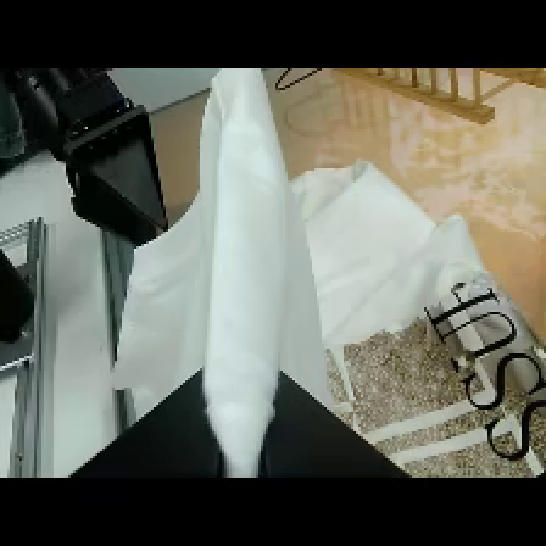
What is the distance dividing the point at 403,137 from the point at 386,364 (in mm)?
381

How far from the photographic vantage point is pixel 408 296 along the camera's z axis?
0.493 m

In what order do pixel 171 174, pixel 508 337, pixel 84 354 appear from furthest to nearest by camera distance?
1. pixel 171 174
2. pixel 84 354
3. pixel 508 337

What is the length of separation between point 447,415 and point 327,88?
632 mm

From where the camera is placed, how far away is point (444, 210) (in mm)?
597

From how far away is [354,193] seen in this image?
2.081 ft

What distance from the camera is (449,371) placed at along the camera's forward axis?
439mm

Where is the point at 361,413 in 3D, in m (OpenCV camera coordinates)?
(0.099, 0.089, 0.446)

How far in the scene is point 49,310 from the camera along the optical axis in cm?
67.0

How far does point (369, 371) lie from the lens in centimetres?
46.5

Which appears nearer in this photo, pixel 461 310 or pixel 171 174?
pixel 461 310

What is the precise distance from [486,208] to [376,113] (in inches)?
10.92

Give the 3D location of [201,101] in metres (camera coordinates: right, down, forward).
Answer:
(-0.065, -0.359, 1.001)

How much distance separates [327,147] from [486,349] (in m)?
0.424

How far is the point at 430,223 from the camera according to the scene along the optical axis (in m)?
0.580

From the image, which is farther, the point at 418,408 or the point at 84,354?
the point at 84,354

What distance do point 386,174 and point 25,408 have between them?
48.4cm

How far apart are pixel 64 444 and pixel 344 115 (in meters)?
0.590

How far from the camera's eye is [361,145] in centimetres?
74.1

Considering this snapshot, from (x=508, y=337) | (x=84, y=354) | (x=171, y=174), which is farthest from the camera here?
(x=171, y=174)

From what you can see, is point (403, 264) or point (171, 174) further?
point (171, 174)

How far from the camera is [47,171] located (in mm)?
975

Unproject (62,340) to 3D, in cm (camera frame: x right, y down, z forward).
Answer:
(-19.6, 4.3, 62.5)
